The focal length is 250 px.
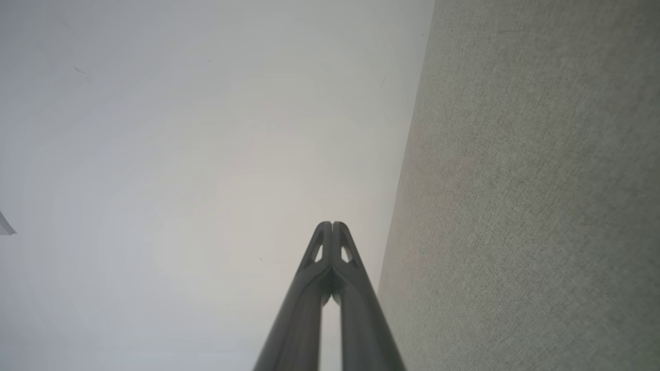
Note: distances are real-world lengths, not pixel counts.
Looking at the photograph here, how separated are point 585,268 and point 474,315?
97 mm

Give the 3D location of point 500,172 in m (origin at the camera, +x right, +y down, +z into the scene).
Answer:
(0.113, -0.021, 0.168)

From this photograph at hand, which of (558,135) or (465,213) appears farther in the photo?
(465,213)

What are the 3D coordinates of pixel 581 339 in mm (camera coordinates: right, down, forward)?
(124, 67, 119)

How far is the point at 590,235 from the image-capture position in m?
0.11

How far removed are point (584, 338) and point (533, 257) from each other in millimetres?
45

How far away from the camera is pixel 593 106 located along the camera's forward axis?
0.367 feet

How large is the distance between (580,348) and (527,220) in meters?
0.07

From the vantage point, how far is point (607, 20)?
0.342 ft

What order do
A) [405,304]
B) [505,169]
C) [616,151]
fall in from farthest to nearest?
[405,304]
[505,169]
[616,151]

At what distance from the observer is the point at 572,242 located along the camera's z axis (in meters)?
0.12

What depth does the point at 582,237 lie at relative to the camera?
0.387ft

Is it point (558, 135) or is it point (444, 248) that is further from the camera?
point (444, 248)

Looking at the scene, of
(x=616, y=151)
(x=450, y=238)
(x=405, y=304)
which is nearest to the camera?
(x=616, y=151)

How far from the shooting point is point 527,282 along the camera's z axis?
149 millimetres

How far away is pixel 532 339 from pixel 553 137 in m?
0.12

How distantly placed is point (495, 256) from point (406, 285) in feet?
0.59

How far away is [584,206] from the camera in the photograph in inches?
4.59

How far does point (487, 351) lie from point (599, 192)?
0.14 metres

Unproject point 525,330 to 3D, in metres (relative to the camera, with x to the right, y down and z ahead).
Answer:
(0.119, 0.077, 0.151)

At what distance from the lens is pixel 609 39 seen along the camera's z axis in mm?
104

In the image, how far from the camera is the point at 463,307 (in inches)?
8.21

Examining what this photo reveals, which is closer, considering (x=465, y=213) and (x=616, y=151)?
(x=616, y=151)
